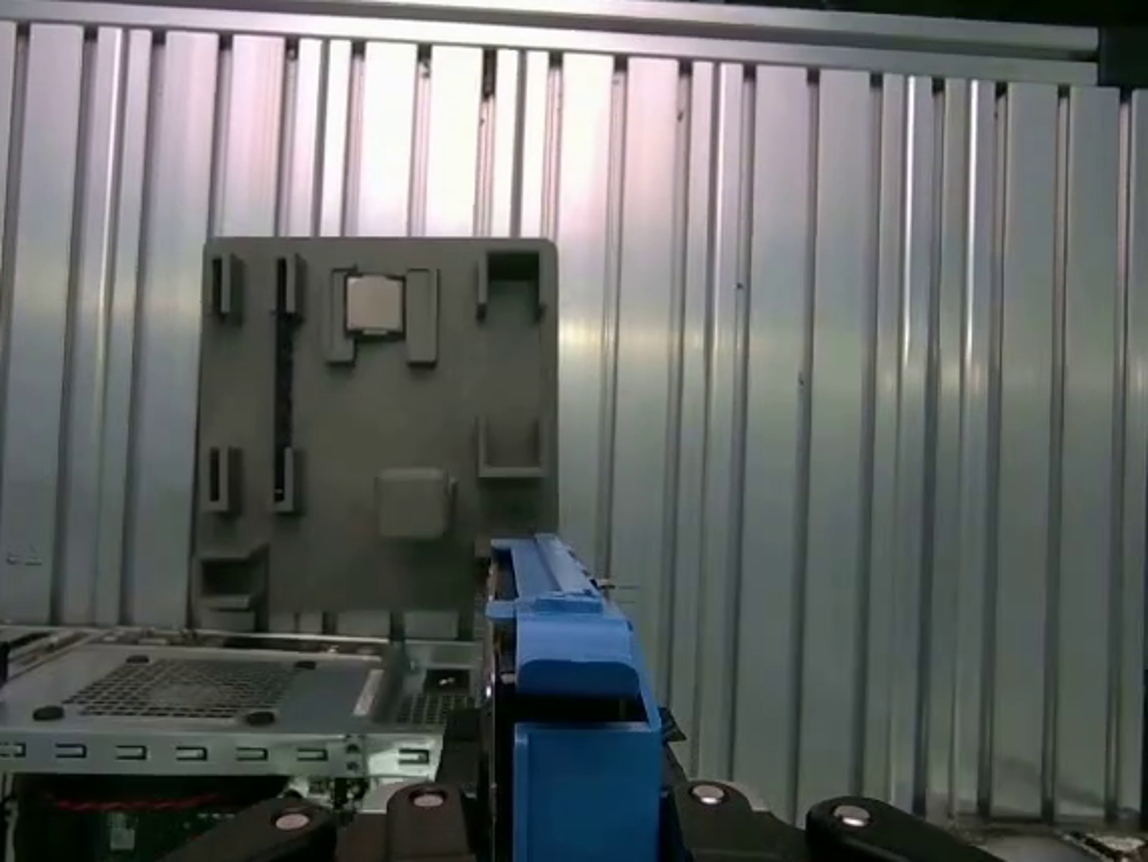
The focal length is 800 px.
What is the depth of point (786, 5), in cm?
135.8
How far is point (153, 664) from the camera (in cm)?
38.3
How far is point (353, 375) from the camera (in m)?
0.46
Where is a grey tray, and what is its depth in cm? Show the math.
Location: (377, 432)
Edge pixels: (373, 632), (377, 239)
Size in the image = sqrt((377 - 373)^2 + (632 - 239)^2) = 393 px
Physical size: about 23.0 cm
Depth = focal length * physical size / size in the image = 800 * 23.0 / 393 = 46.8 cm
